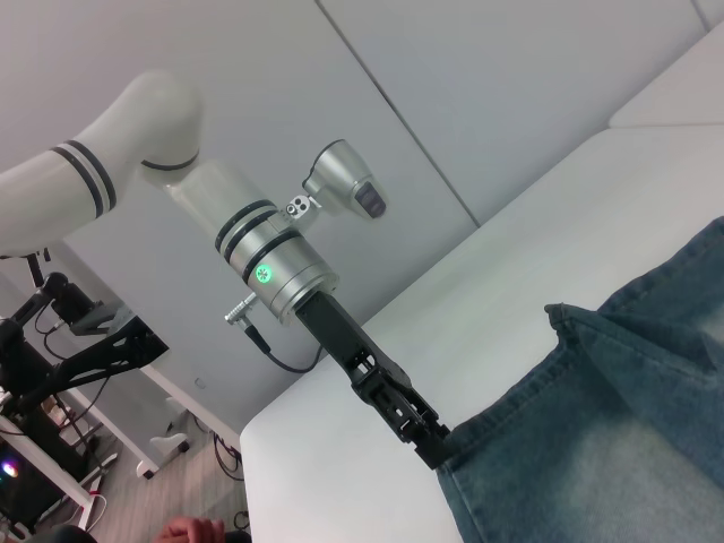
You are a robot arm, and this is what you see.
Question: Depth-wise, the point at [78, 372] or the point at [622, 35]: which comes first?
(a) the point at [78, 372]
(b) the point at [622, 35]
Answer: (b) the point at [622, 35]

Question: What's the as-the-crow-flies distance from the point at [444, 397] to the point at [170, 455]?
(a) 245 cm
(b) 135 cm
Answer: (a) 245 cm

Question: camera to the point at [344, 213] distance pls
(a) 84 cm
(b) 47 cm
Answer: (a) 84 cm

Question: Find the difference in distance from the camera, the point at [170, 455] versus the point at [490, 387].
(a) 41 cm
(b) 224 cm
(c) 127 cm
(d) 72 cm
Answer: (b) 224 cm

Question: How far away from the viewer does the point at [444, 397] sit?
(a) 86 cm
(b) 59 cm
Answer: (b) 59 cm

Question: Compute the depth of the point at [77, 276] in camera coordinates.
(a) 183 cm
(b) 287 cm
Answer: (a) 183 cm

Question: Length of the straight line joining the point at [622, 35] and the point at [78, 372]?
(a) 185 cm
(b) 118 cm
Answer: (b) 118 cm

